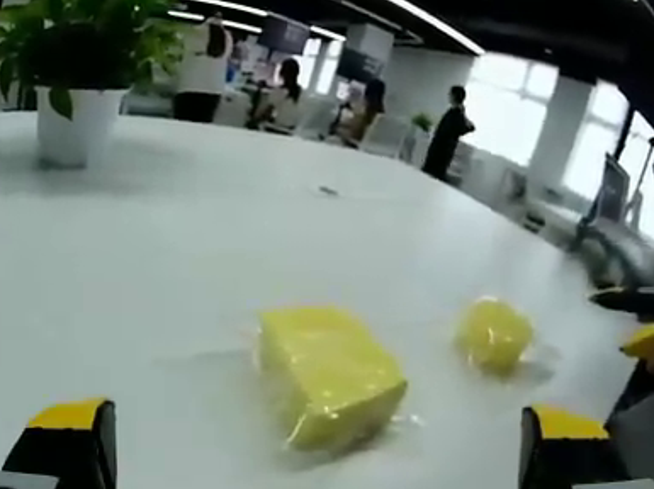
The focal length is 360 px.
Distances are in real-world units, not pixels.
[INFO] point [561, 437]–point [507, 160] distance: 5510 mm
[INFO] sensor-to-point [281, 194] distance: 605 mm
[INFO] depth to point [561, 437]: 74 mm
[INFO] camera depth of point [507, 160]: 4757 mm
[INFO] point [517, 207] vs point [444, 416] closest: Point [444, 416]
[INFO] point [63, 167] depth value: 444 mm
